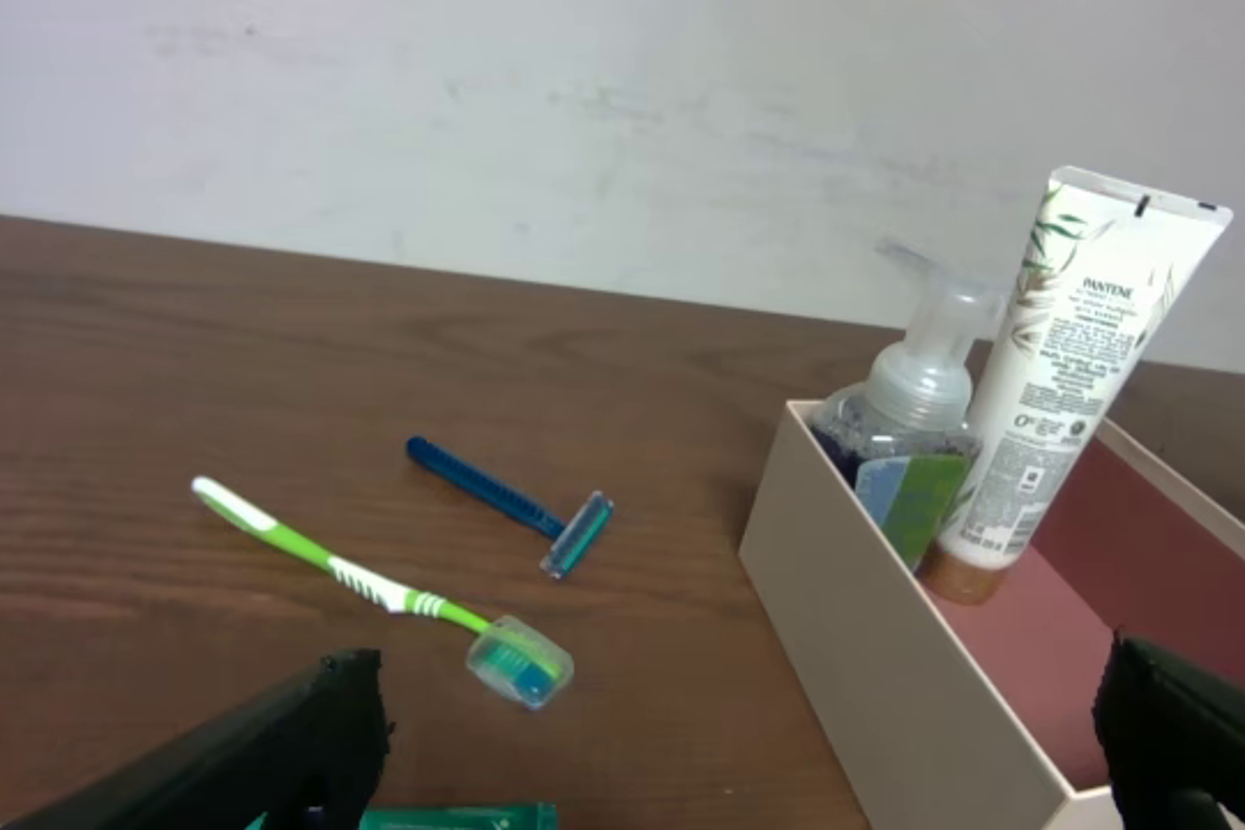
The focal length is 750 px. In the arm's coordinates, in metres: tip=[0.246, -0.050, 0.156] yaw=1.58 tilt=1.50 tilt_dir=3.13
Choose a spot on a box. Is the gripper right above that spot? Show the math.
Box: pixel (948, 688)
Where the gripper would land: below the image
Error right in the image ≈ 0.092 m
Error up in the image ≈ 0.088 m
Image right, in the arm's axes = (cos(yaw), sin(yaw)) = (cos(1.58), sin(1.58)) = (-0.009, 1.000)
Image up, in the arm's axes = (-sin(yaw), cos(yaw)) = (-1.000, -0.009)
Move = error right × image right + error up × image up = 0.092 × (-0.009, 1.000) + 0.088 × (-1.000, -0.009) = (-0.089, 0.091) m
Target = tip + move = (0.246, -0.050) + (-0.089, 0.091) = (0.157, 0.041) m
Distance to move = √((-0.089)² + 0.091²) = 0.127 m
Lined up (within 0.02 m)? 0.127 ≥ 0.02, so no
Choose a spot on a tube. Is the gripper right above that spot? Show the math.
Tube: pixel (1123, 238)
Where the gripper would land: below the image
Error right in the image ≈ 0.155 m
Error up in the image ≈ 0.228 m
Image right, in the arm's axes = (cos(yaw), sin(yaw)) = (cos(1.58), sin(1.58)) = (-0.009, 1.000)
Image up, in the arm's axes = (-sin(yaw), cos(yaw)) = (-1.000, -0.009)
Move = error right × image right + error up × image up = 0.155 × (-0.009, 1.000) + 0.228 × (-1.000, -0.009) = (-0.229, 0.153) m
Target = tip + move = (0.246, -0.050) + (-0.229, 0.153) = (0.017, 0.103) m
Distance to move = √((-0.229)² + 0.153²) = 0.275 m
Lined up (within 0.02 m)? 0.275 ≥ 0.02, so no
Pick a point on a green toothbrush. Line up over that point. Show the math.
Green toothbrush: pixel (519, 660)
Where the gripper would land: below the image
Error right in the image ≈ -0.040 m
Error up in the image ≈ 0.135 m
Image right, in the arm's axes = (cos(yaw), sin(yaw)) = (cos(1.58), sin(1.58)) = (-0.009, 1.000)
Image up, in the arm's axes = (-sin(yaw), cos(yaw)) = (-1.000, -0.009)
Move = error right × image right + error up × image up = -0.040 × (-0.009, 1.000) + 0.135 × (-1.000, -0.009) = (-0.135, -0.041) m
Target = tip + move = (0.246, -0.050) + (-0.135, -0.041) = (0.111, -0.091) m
Distance to move = √((-0.135)² + (-0.041)²) = 0.141 m
Already lined up (within 0.02 m)? 0.141 ≥ 0.02, so no
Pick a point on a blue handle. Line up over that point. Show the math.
Blue handle: pixel (427, 453)
Where the gripper would land: below the image
Error right in the image ≈ -0.116 m
Error up in the image ≈ 0.253 m
Image right, in the arm's axes = (cos(yaw), sin(yaw)) = (cos(1.58), sin(1.58)) = (-0.009, 1.000)
Image up, in the arm's axes = (-sin(yaw), cos(yaw)) = (-1.000, -0.009)
Move = error right × image right + error up × image up = -0.116 × (-0.009, 1.000) + 0.253 × (-1.000, -0.009) = (-0.252, -0.118) m
Target = tip + move = (0.246, -0.050) + (-0.252, -0.118) = (-0.006, -0.168) m
Distance to move = √((-0.252)² + (-0.118)²) = 0.278 m
Already lined up (within 0.02 m)? 0.278 ≥ 0.02, so no
